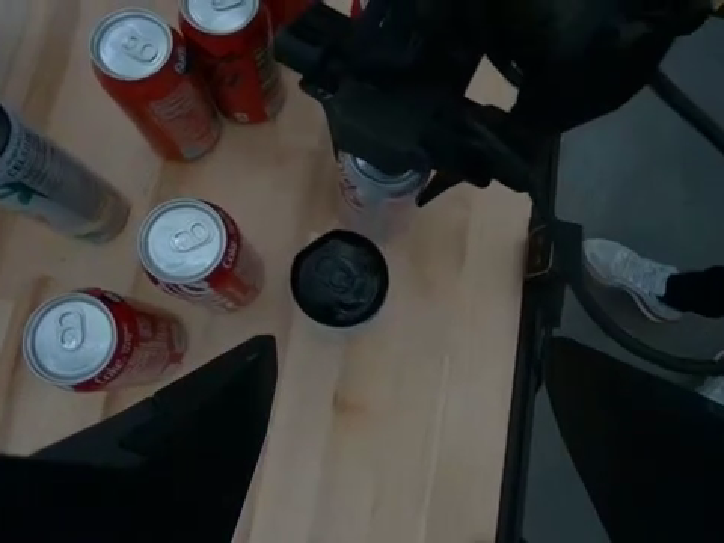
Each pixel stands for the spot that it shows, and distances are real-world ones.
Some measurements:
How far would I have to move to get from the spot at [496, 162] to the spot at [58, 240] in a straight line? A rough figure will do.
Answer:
15 inches
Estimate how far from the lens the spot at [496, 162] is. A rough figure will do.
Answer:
11 inches
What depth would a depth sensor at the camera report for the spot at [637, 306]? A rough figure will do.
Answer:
51 inches
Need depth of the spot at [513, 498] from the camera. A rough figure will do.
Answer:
16 inches
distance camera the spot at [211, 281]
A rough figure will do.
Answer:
12 inches
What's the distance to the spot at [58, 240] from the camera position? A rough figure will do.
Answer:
17 inches
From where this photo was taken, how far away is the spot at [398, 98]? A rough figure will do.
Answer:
10 inches
